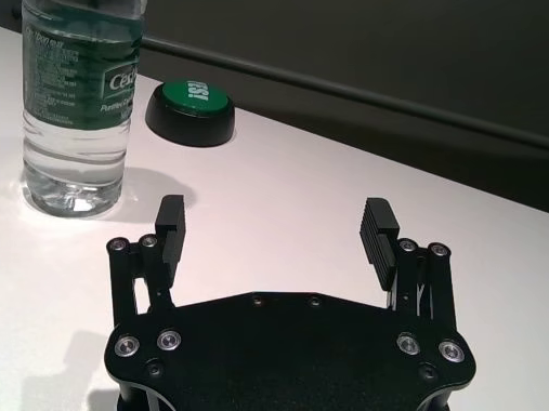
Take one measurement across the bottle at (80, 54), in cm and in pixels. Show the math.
True size ~ 5.9 cm
Edge pixels: (23, 54), (138, 54)
Apparent size = 138 - 23 = 115 px
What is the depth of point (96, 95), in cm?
23.3
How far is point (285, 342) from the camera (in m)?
0.103
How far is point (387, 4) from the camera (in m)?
0.710
